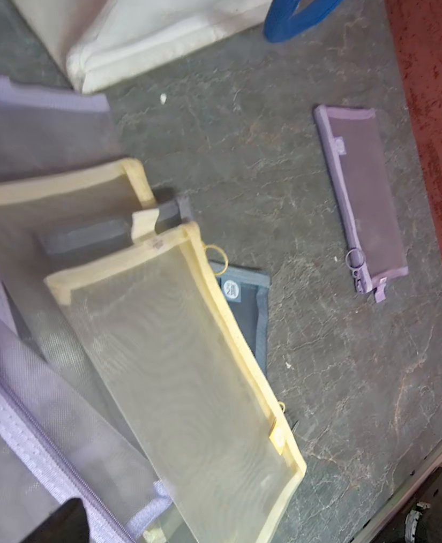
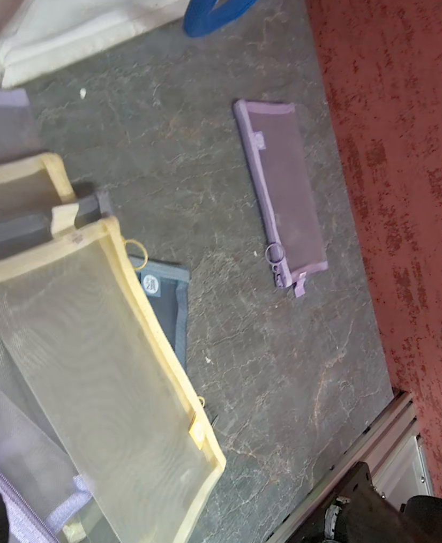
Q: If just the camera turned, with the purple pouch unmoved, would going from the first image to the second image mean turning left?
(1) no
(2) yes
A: 1
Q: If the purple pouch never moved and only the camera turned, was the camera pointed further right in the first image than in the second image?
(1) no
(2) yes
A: 1
